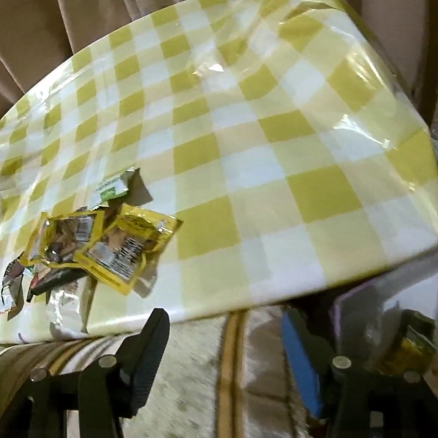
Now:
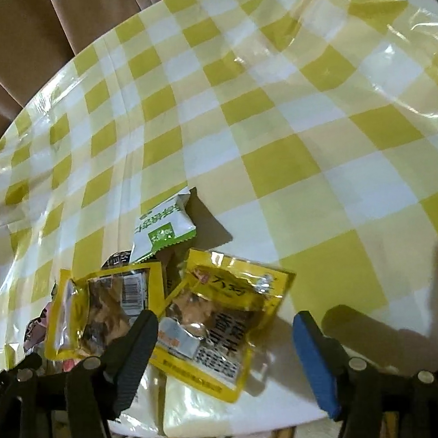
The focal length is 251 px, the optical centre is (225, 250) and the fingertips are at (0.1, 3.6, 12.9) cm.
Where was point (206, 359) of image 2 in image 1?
[116, 266]
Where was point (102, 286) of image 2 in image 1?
[65, 222]
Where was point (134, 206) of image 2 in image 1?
[98, 179]
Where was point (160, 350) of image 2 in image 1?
[92, 260]
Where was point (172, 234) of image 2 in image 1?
[113, 193]
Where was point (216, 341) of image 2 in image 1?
[124, 255]
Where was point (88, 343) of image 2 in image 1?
[50, 255]
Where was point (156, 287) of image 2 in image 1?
[98, 225]
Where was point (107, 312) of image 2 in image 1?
[65, 236]
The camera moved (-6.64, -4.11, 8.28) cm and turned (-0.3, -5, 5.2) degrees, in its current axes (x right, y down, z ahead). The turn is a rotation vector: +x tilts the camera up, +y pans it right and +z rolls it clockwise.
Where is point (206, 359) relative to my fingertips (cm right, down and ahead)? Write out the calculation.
Same point in image 1: (116, 266)
Lens distortion: small
With the camera's turn undone = (116, 266) rotated by (0.3, 5, -5.2) degrees = (143, 273)
Disparity in y = 273 - 359 = -86 px
Pixels from centre = 273 - 250 = 23 px
Depth = (focal length · move down - pixels from centre · move ahead) / disparity = (251 · (-4.11) - 23 · 8.28) / (-86) = (-1031.61 - 190.44) / (-86) = -1222.05 / (-86) = 14.2 cm
Right of the camera ≈ -1.1 cm
Down from the camera ≈ 6.6 cm
Offset = (right, down, depth) - fingertips = (-1.1, 6.6, 14.2) - (0.1, 3.6, 12.9) = (-1.2, 3.0, 1.3) cm
Would the fingertips close on that exact spot? no
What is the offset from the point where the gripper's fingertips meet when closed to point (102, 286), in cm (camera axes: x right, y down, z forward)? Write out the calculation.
Same point in image 1: (65, 222)
Lens distortion: too large to triangulate
Estimated depth ≈ 15.5 cm
Right of the camera ≈ -8.4 cm
Down from the camera ≈ 2.4 cm
Offset = (right, down, depth) - fingertips = (-8.4, 2.4, 15.5) - (0.1, 3.6, 12.9) = (-8.5, -1.2, 2.6) cm
Would the fingertips close on that exact spot? no
